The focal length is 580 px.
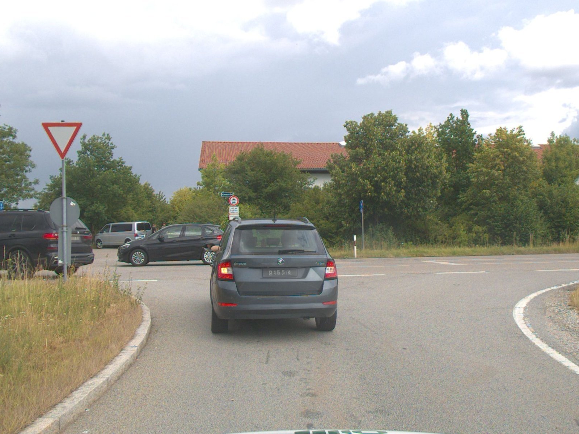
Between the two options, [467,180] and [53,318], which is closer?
[53,318]

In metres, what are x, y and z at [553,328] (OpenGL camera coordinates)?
(3.70, -1.49, -8.07)

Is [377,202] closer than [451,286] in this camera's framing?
No

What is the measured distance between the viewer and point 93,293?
9.46m

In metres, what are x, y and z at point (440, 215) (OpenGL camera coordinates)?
(11.15, 0.11, -42.65)

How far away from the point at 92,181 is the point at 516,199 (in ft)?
106

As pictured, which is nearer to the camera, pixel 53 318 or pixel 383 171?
pixel 53 318

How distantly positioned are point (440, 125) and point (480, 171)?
22.2 feet

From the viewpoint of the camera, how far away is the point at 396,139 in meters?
37.2

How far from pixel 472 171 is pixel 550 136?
1134 centimetres

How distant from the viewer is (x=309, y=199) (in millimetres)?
41559

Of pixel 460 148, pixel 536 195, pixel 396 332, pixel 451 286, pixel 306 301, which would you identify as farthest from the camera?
pixel 460 148

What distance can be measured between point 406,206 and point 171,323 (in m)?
29.0

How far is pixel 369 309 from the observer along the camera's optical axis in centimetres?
959

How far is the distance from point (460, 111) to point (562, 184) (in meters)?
10.6

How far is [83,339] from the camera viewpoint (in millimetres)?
6487

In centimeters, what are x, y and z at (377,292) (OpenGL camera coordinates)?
(179, -146, -1174)

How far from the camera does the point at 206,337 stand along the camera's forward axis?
742 cm

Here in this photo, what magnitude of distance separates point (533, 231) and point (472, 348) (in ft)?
103

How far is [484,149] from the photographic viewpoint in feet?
128

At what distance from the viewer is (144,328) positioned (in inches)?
294

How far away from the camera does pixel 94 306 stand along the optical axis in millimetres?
8812

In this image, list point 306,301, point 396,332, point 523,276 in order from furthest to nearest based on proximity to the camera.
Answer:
point 523,276 > point 396,332 > point 306,301
